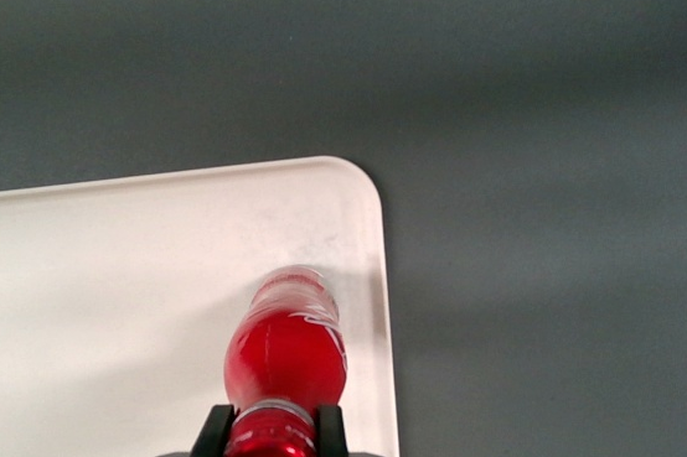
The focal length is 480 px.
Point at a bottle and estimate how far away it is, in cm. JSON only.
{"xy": [287, 356], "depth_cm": 16.3}
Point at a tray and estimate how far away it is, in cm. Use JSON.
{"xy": [68, 312], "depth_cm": 30.6}
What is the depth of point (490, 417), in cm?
31.7
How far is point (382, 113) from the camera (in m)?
0.285
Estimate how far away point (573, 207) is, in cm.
29.4
